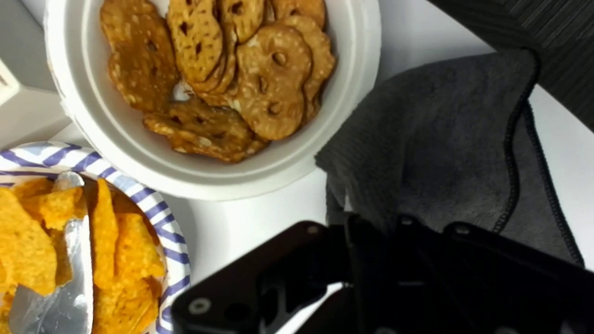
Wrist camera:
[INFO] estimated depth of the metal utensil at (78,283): 19.9 centimeters.
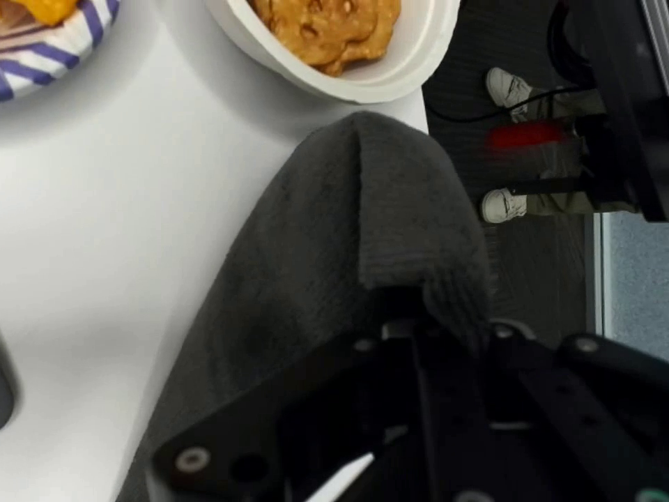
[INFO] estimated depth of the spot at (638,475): 7.3 centimeters.
